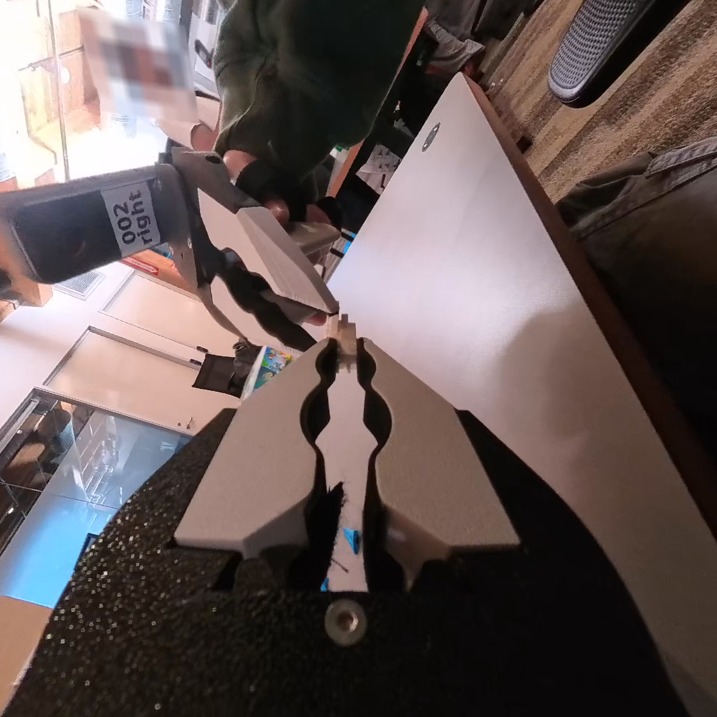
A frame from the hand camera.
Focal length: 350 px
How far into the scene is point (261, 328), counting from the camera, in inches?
7.2 inches
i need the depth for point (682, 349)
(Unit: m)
0.204 meters
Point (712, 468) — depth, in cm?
11.1 centimeters
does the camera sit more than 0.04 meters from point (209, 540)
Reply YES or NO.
YES
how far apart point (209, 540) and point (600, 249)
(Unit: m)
0.310 meters
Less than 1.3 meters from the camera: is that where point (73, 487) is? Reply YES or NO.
NO
